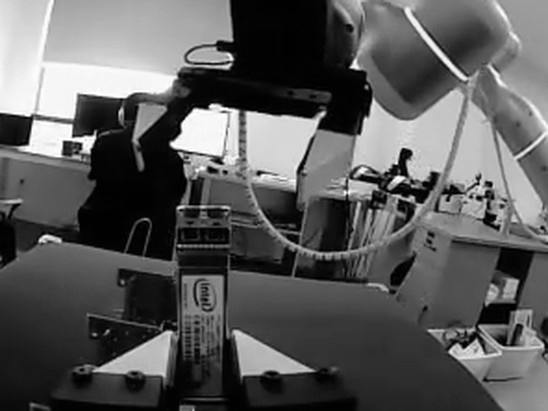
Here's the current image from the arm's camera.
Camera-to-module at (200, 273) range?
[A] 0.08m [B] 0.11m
B

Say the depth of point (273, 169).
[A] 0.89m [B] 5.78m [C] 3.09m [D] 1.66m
C

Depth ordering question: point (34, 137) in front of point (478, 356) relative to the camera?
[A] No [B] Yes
A

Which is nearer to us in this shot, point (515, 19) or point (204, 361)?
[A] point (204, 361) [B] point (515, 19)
A

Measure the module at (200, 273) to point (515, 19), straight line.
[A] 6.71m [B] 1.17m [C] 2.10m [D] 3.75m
D

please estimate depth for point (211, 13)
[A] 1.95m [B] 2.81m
B

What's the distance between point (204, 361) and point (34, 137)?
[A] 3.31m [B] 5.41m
A

